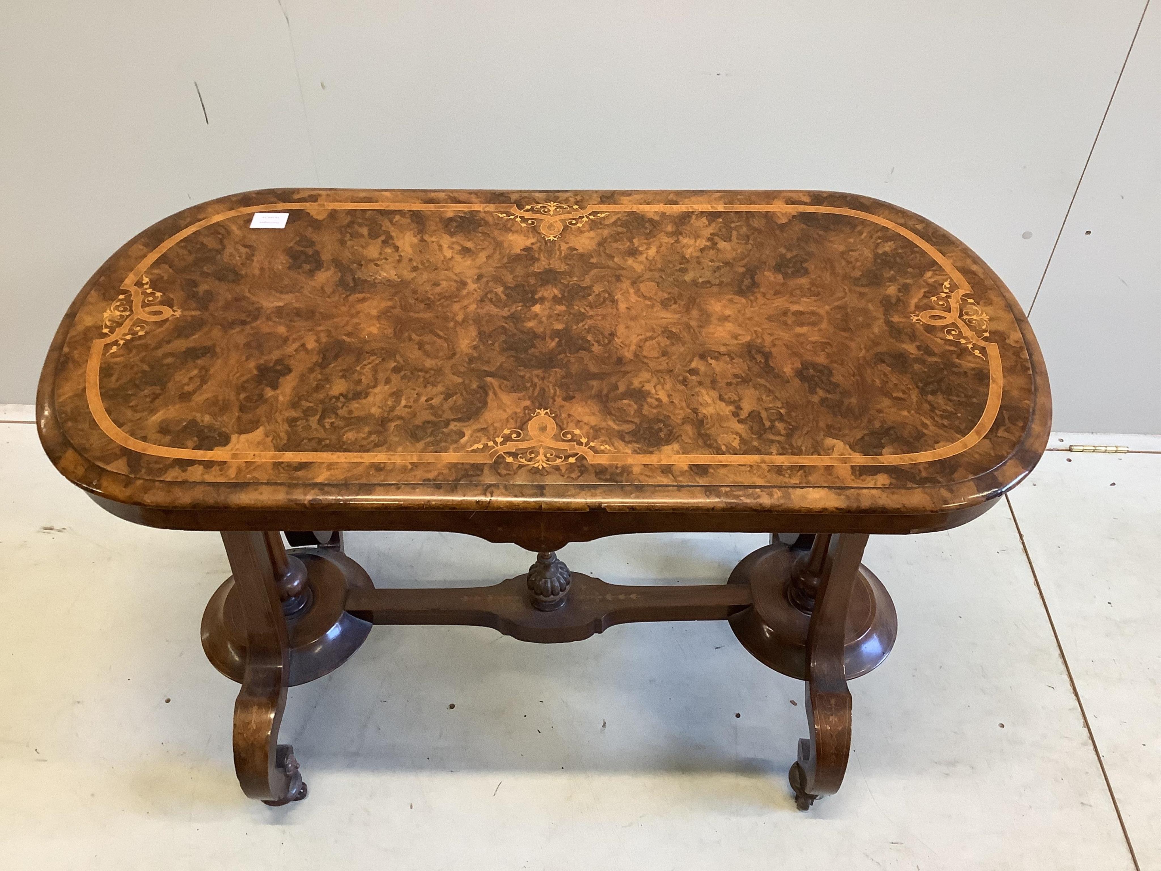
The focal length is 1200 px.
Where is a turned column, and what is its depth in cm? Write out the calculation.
Position in the image: (288, 577)
Edge pixels: (273, 532), (300, 614)
Size in the image = √((300 - 273)² + (614 - 532)²) = 86 px
True size ≈ 12.4 cm
Distance = focal length · true size / size in the image = 1200 · 12.4 / 86 = 173.0 cm
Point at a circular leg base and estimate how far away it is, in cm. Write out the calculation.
Position in the image: (793, 625)
Edge pixels: (729, 582), (894, 639)
Size in the image = √((894 - 729)² + (639 - 582)²) = 175 px
True size ≈ 25.4 cm
Distance = focal length · true size / size in the image = 1200 · 25.4 / 175 = 174.2 cm
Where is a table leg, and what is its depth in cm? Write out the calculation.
Position in the image: (827, 671)
Edge pixels: (806, 808), (838, 537)
Size in the image = √((838 - 806)² + (808 - 537)²) = 273 px
True size ≈ 35.1 cm
Distance = focal length · true size / size in the image = 1200 · 35.1 / 273 = 154.3 cm
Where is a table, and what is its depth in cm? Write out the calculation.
Position in the image: (546, 412)
Edge pixels: (37, 412), (1047, 412)
Size in the image = 1047 - 37 = 1010 px
True size ≈ 114.0 cm
Distance = focal length · true size / size in the image = 1200 · 114.0 / 1010 = 135.4 cm
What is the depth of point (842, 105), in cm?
168.3
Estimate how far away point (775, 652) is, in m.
1.723
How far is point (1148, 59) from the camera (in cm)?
163.3
